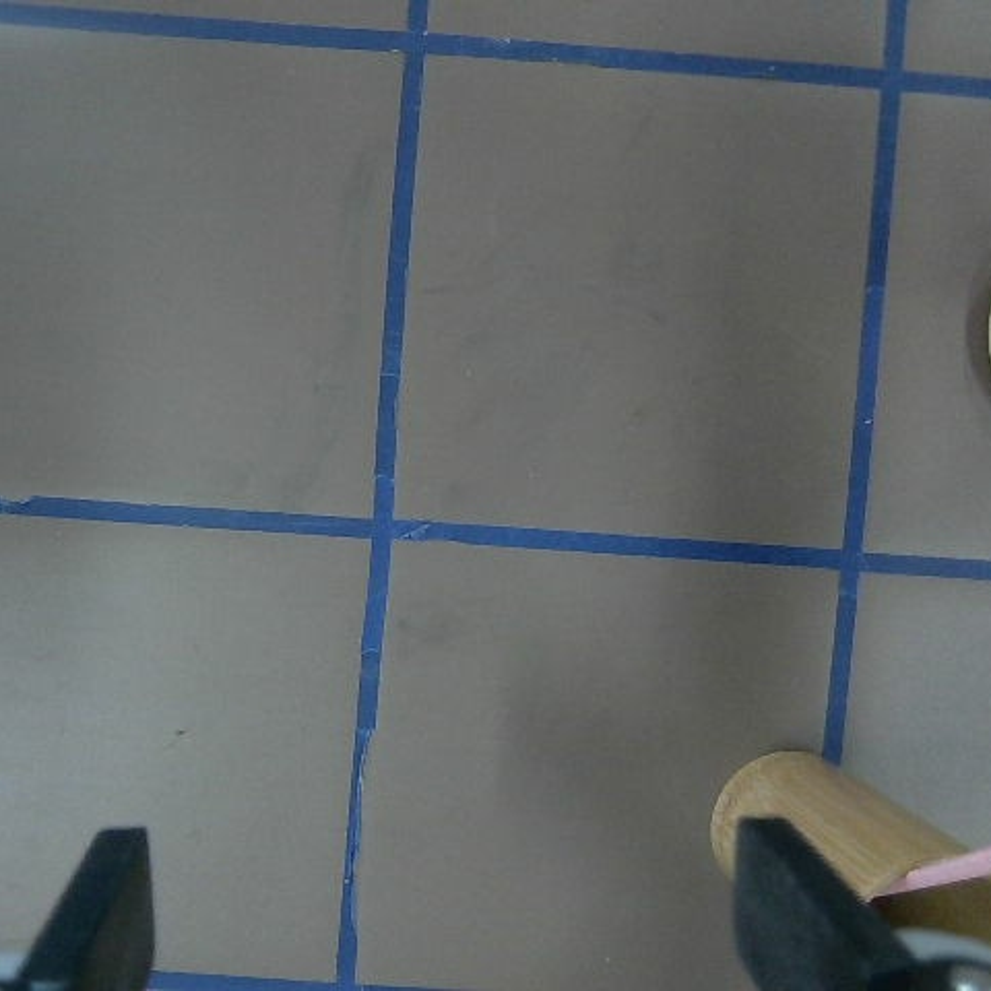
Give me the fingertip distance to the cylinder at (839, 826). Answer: 12.4 inches.
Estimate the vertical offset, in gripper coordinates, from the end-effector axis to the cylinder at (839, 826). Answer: Down by 4.0 inches.
